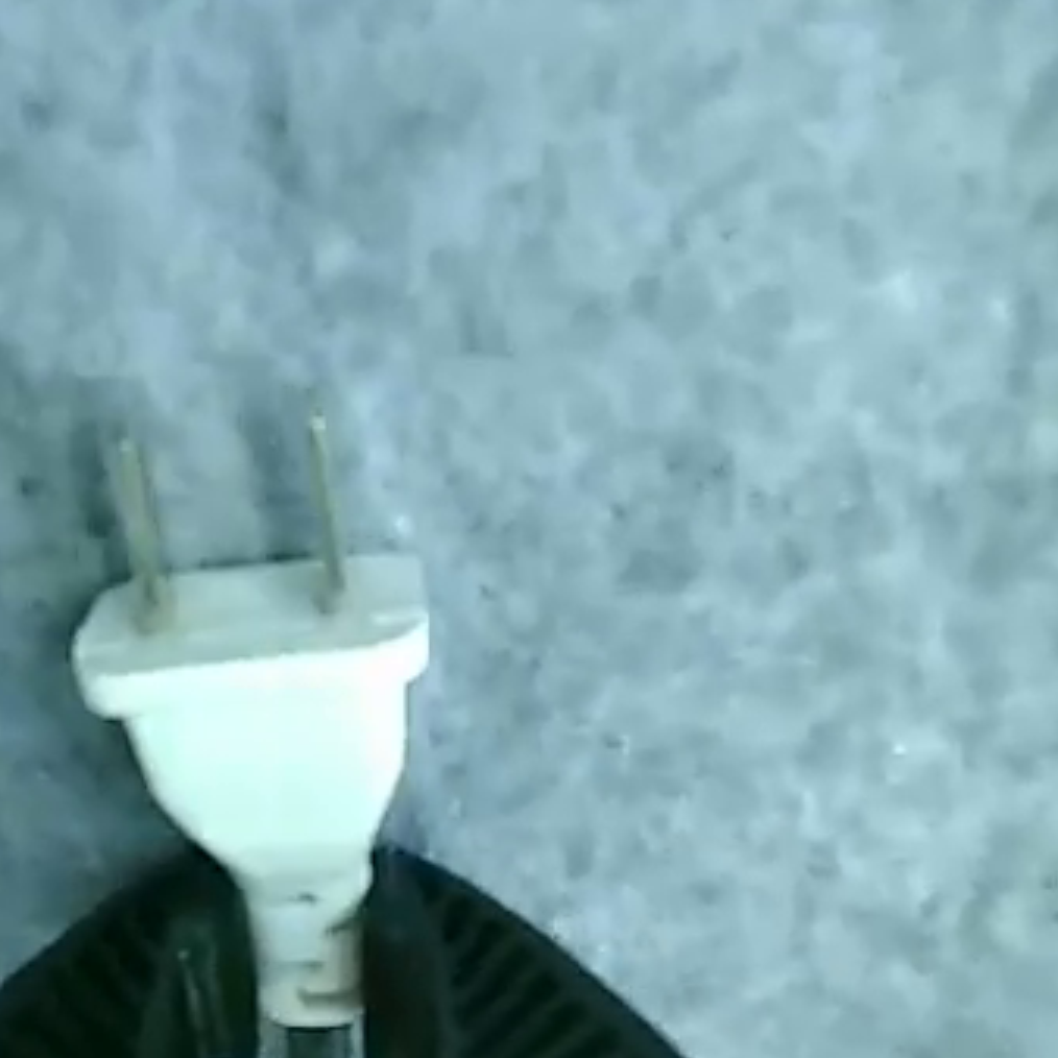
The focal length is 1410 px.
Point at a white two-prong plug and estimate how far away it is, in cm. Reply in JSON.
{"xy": [258, 683], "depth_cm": 10.2}
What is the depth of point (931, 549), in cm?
10.3
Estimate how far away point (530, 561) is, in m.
0.105
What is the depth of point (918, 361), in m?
0.097
